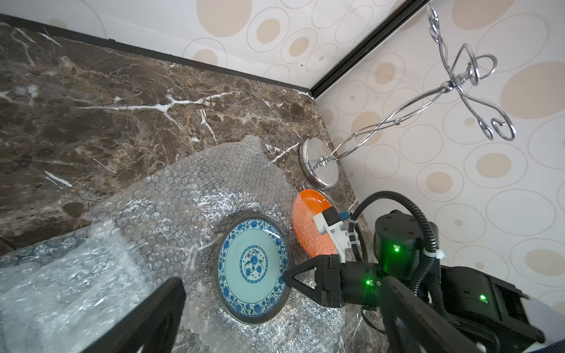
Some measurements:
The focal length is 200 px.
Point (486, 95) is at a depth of 0.47 meters.
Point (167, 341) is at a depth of 0.08 meters.
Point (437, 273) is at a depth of 0.24 meters.
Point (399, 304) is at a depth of 0.08 meters.
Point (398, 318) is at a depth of 0.08 meters.
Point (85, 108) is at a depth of 0.26 meters.
